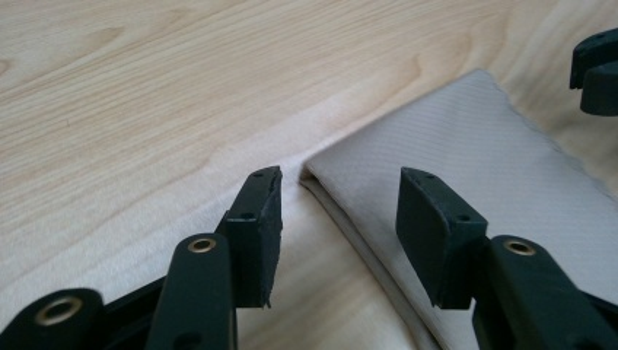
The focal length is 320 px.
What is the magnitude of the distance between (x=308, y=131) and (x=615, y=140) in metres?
0.172

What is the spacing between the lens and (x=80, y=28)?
160 millimetres

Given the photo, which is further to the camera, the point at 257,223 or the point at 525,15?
the point at 525,15

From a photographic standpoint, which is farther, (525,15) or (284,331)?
(525,15)

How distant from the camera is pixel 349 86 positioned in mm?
165

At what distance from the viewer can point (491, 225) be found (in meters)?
0.132

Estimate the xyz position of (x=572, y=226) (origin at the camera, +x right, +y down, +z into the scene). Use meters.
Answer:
(0.119, 0.024, 0.141)

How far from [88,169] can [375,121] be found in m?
0.125

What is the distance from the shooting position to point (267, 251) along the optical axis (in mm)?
77

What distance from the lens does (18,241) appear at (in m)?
0.108

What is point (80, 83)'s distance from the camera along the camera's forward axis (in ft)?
0.470

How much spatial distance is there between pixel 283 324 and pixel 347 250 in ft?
0.118

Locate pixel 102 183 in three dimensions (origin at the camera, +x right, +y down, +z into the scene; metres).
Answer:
(-0.080, 0.003, 0.122)

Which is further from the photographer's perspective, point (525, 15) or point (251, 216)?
point (525, 15)

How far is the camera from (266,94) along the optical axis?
0.155 meters

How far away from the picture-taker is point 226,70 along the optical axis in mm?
159

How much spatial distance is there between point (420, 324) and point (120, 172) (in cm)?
12.8

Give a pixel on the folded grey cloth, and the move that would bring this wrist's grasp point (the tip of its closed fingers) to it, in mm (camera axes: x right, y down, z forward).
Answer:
(465, 156), offset (65, -15, 37)
